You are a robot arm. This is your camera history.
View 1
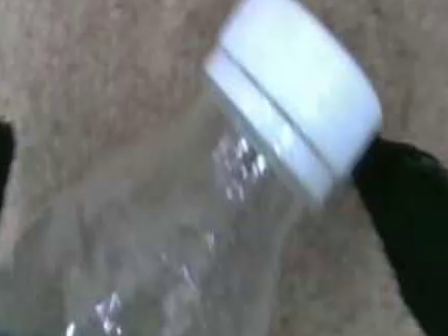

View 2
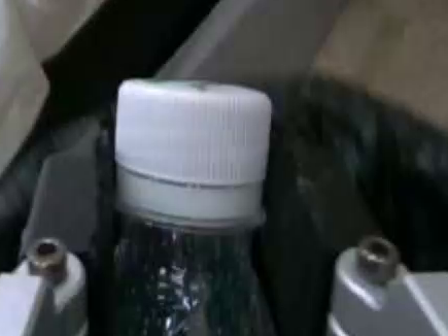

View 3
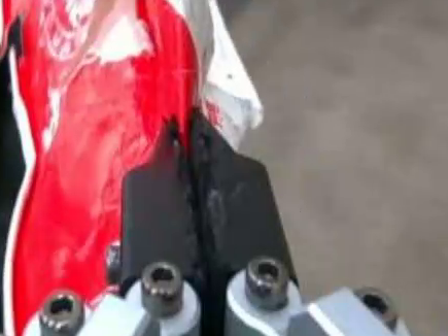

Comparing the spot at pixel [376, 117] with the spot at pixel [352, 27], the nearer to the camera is the spot at pixel [376, 117].
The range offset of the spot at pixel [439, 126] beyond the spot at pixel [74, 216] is 0.606 m.
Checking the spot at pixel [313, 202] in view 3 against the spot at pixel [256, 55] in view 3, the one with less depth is the spot at pixel [313, 202] in view 3.
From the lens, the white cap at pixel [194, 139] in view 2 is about 0.111 m away.
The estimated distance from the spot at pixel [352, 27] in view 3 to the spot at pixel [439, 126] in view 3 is 0.232 m.
